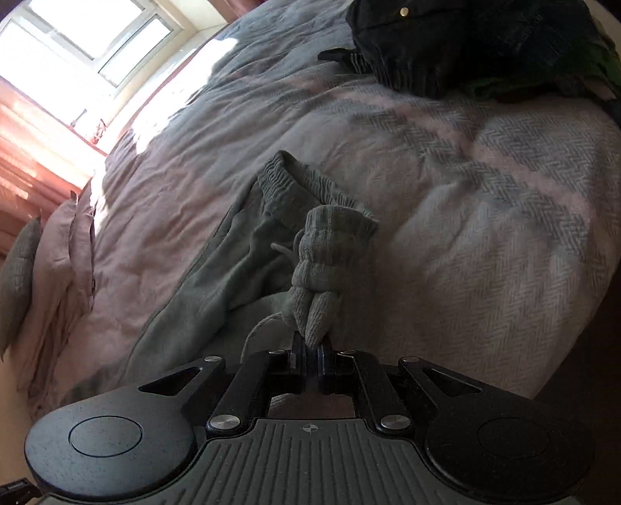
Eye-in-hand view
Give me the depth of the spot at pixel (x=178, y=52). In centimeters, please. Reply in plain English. The spot at pixel (x=178, y=52) is at a depth of 150.1 cm.
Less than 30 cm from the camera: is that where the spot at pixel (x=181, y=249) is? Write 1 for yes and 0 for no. 0
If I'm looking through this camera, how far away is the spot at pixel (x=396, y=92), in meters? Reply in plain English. The estimated depth of the spot at pixel (x=396, y=92) from the camera is 0.370 m.
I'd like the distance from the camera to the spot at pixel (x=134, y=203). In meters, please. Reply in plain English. Measured from the camera, the spot at pixel (x=134, y=203) is 0.661 m away.
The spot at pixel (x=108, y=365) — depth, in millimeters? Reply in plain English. Measured from the camera, the spot at pixel (x=108, y=365) is 511 mm away.
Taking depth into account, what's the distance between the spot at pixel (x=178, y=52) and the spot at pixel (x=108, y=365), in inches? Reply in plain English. The estimated distance from the spot at pixel (x=108, y=365) to the spot at pixel (x=178, y=52) is 83.0 in.
